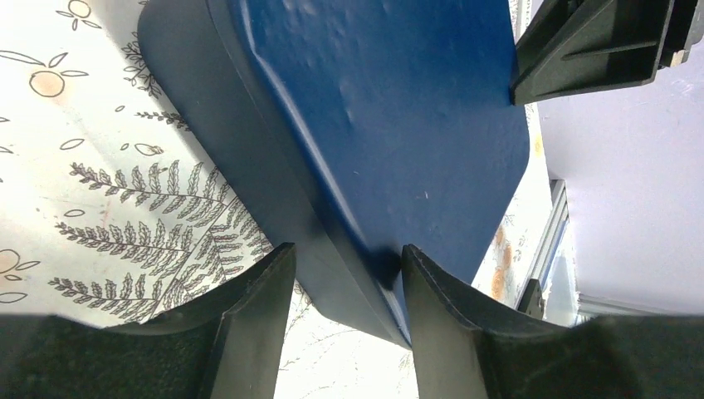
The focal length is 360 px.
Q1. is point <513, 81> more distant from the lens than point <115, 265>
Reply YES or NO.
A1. YES.

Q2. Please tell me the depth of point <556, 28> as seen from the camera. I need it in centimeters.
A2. Roughly 23.3 cm.

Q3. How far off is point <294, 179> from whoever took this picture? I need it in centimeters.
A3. Roughly 12.4 cm.

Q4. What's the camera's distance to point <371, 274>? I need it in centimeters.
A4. Roughly 13.8 cm.

